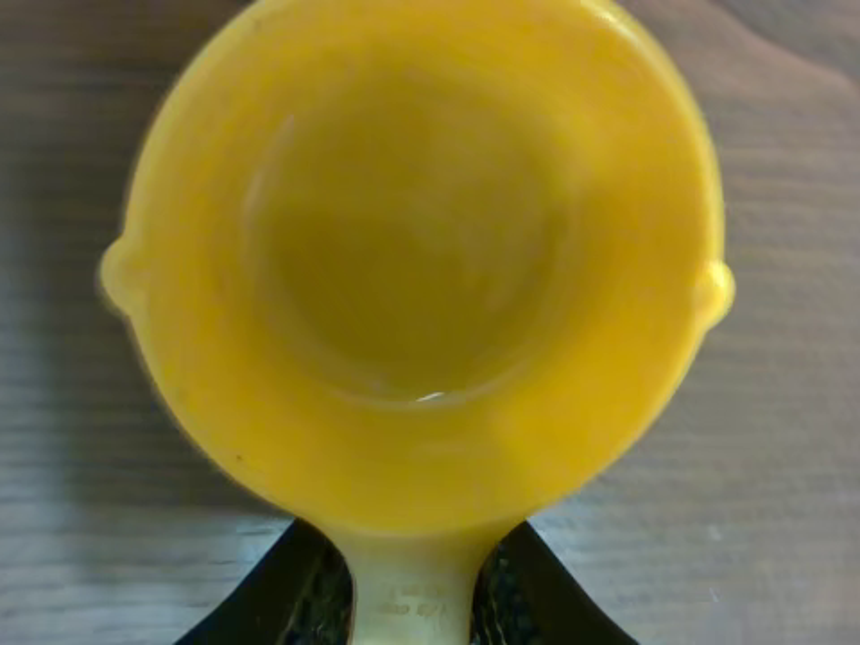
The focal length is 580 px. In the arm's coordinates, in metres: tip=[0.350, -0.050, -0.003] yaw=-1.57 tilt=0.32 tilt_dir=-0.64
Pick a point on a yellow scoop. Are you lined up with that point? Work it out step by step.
Yellow scoop: pixel (418, 278)
Spot straight below the gripper: (407, 529)
Error right in the picture ≈ 0.002 m
Error up in the picture ≈ 0.041 m
Picture right, in the arm's axes = (cos(yaw), sin(yaw)) = (cos(-1.57), sin(-1.57)) = (0.001, -1.000)
Picture up, in the arm's axes = (-sin(yaw), cos(yaw)) = (1.000, 0.001)
Move = error right · picture right + error up · picture up = 0.002 · (0.001, -1.000) + 0.041 · (1.000, 0.001) = (0.041, -0.002) m
New position = tip + move = (0.350, -0.050) + (0.041, -0.002) = (0.391, -0.052) m
Length of the move = √(0.041² + (-0.002)²) = 0.041 m
Lined up (within 0.02 m)? 0.041 ≥ 0.02, so no
